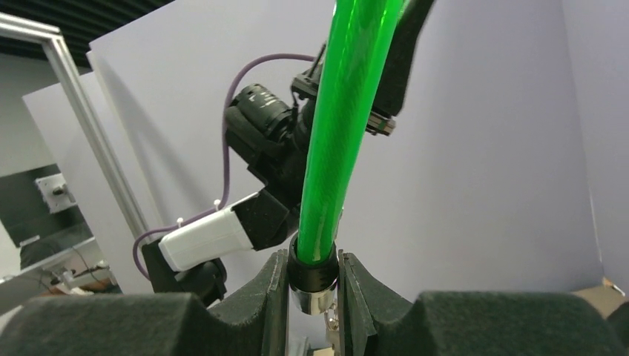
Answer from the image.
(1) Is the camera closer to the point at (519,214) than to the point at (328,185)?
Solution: No.
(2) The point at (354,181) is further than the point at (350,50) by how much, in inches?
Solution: 27.2 inches.
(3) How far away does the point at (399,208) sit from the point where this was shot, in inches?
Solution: 29.9 inches.
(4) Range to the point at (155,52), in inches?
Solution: 29.9 inches.
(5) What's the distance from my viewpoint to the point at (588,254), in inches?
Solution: 29.0 inches.
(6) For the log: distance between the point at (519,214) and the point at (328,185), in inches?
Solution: 31.2 inches.
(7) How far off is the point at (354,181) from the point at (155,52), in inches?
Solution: 22.1 inches.
